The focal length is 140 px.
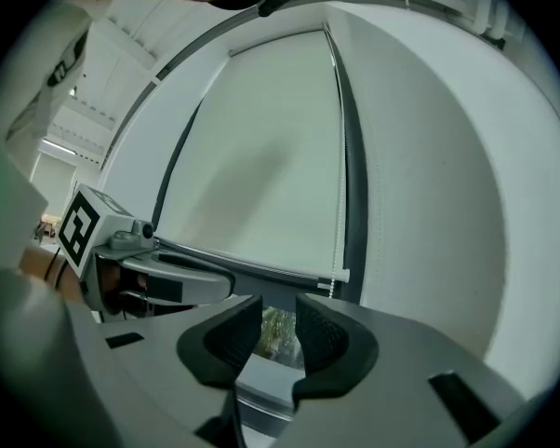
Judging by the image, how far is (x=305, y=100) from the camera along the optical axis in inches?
14.92

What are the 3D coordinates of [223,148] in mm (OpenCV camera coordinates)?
(-203, -272, 450)

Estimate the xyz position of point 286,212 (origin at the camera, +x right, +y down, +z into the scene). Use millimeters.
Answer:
(16, -26, 317)

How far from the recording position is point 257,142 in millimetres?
399

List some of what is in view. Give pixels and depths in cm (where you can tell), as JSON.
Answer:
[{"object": "blind", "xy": [262, 166], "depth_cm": 37.0}, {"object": "chain", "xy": [341, 203]}]

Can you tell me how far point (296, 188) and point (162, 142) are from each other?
2.278 ft

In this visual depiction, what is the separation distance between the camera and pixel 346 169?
0.29 meters

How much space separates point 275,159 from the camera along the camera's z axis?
360mm

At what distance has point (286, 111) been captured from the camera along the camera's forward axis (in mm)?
392

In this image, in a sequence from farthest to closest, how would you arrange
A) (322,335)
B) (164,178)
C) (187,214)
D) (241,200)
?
1. (164,178)
2. (187,214)
3. (241,200)
4. (322,335)

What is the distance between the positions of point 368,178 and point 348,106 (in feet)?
0.77

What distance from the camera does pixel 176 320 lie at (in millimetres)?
50

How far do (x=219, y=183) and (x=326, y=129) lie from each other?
1.172 feet

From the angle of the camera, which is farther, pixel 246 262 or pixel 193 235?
pixel 193 235

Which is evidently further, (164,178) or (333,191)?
(164,178)

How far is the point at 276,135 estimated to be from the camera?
38.0cm

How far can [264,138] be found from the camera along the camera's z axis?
394 mm

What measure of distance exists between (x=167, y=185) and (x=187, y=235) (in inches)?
12.84
